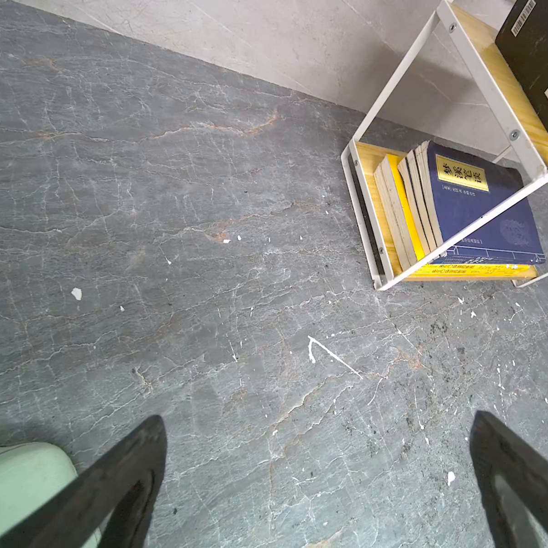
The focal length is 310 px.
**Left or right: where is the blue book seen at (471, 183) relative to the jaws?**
right

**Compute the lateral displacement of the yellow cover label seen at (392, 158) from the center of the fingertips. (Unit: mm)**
right by 97

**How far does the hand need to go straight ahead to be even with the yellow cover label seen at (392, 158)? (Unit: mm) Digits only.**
342

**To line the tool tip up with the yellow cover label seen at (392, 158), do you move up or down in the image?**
up

